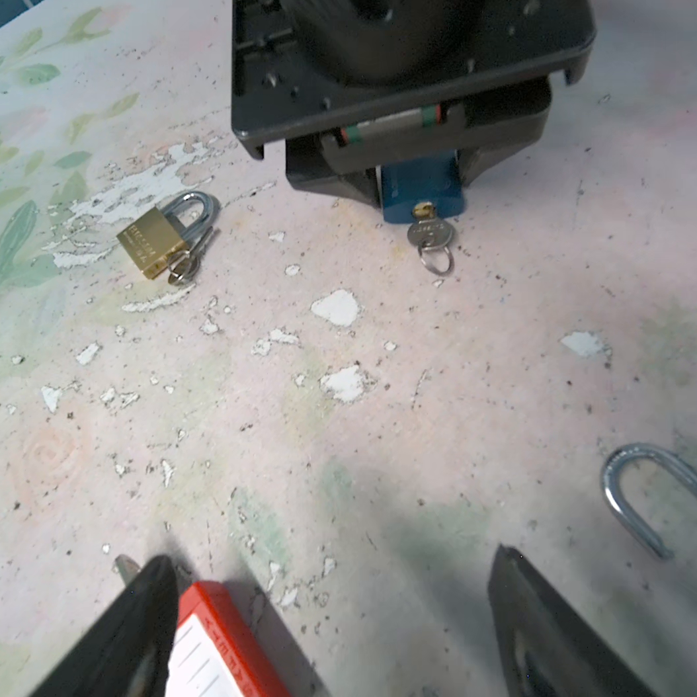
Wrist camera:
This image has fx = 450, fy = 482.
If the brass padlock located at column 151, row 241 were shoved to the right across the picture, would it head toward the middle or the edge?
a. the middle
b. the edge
a
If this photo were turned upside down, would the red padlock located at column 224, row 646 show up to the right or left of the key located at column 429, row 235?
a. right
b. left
a
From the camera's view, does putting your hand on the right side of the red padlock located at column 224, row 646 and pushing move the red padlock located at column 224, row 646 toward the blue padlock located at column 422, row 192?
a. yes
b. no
b
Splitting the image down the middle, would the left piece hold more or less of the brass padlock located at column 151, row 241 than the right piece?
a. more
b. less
a
